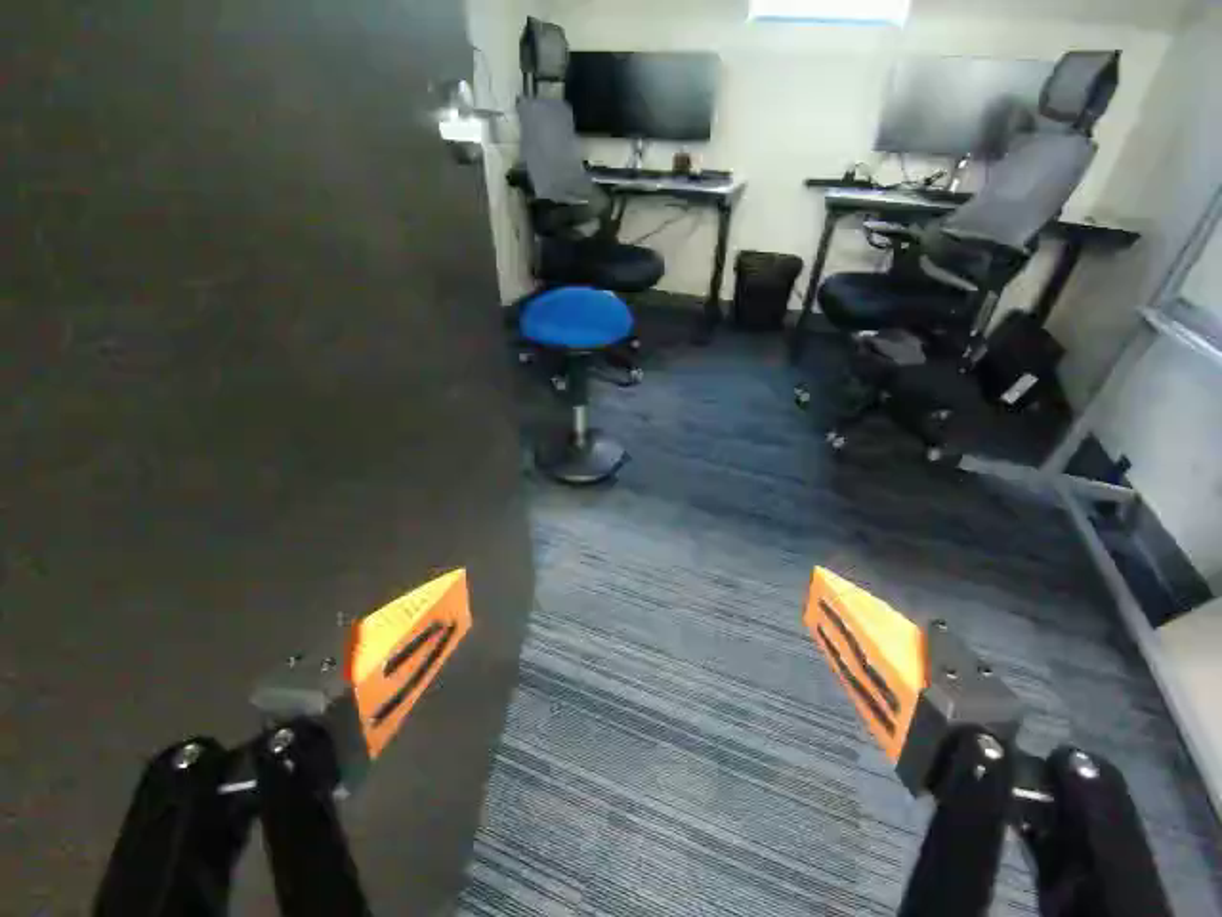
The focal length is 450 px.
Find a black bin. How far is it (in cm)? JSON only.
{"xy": [766, 287], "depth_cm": 254.0}
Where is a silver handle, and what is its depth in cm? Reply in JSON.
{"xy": [466, 127], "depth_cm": 53.0}
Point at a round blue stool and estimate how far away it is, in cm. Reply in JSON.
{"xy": [577, 321], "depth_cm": 124.1}
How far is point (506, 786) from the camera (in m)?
0.855
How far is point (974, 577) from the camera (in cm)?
127.2
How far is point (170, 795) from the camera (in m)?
0.090
